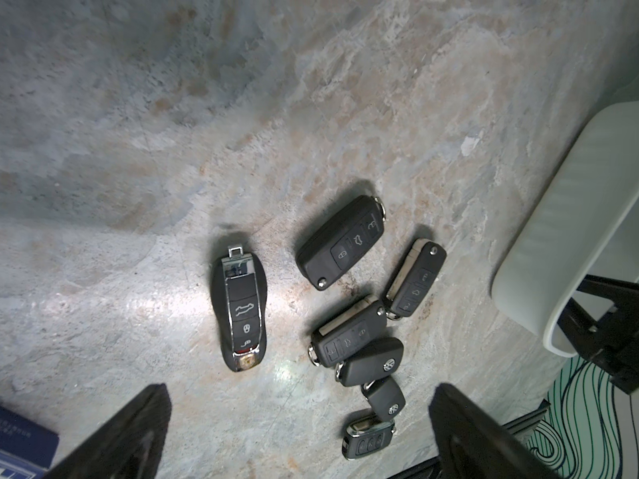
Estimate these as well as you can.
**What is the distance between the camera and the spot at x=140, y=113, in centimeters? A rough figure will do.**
11 centimeters

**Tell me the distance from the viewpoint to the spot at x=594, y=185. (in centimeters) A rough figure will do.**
26 centimeters

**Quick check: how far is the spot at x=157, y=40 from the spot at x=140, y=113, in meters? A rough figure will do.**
0.03 meters

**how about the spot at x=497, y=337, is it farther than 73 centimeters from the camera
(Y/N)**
N

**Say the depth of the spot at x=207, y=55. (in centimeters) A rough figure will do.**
12 centimeters

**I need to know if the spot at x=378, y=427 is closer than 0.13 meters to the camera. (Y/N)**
N

